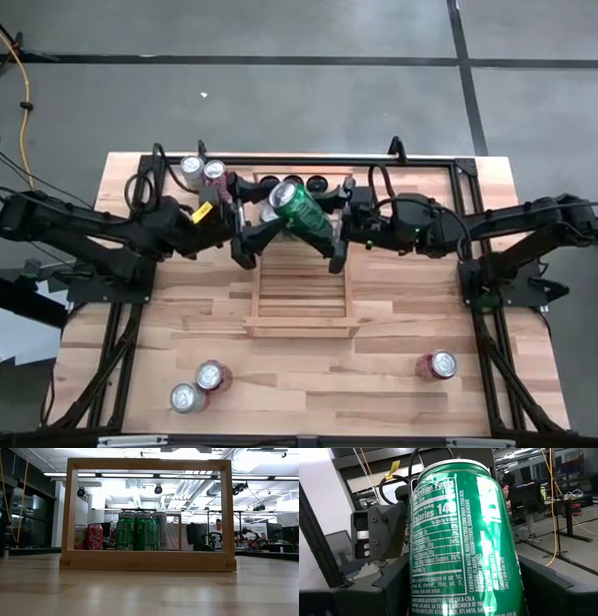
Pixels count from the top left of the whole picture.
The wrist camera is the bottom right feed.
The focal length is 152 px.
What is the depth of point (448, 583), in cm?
6.8
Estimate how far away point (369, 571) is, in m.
2.75
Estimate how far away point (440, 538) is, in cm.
7.5
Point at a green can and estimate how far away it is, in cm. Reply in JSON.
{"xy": [462, 536], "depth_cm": 7.4}
